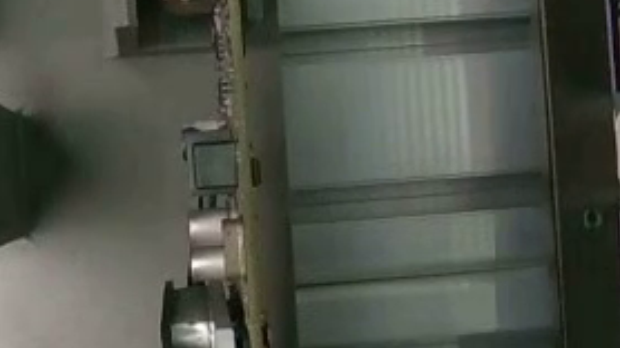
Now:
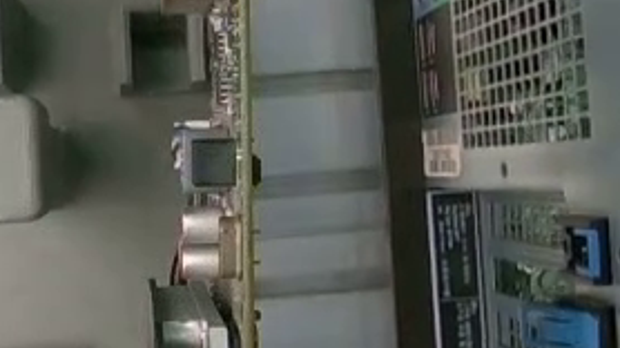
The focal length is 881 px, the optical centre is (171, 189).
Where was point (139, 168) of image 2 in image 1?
[147, 174]
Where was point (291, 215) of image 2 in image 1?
[390, 245]
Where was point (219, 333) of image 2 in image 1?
moved
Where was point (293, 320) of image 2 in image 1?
out of view
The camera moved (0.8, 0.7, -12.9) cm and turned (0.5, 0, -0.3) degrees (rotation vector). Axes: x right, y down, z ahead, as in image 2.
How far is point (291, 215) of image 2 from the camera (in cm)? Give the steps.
In image 1: (390, 245)
Lens distortion: small
Without the rotation = (390, 245) rotated by (-0.5, 0, 0.3) degrees = (390, 254)
Parallax in x = 390 - 291 = 99 px
Pixels from centre = 390 - 171 = 219 px
Depth = (focal length * move right - pixels from centre * move ahead) / parallax = (881 * 0.8 - 219 * (-12.9)) / 99 = (704.8 - (-2825.1)) / 99 = 3529.9 / 99 = 35.7 cm
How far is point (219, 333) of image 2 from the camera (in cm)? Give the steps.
In image 1: it moved, so can't triangulate
Estimated depth ≈ 13.7 cm
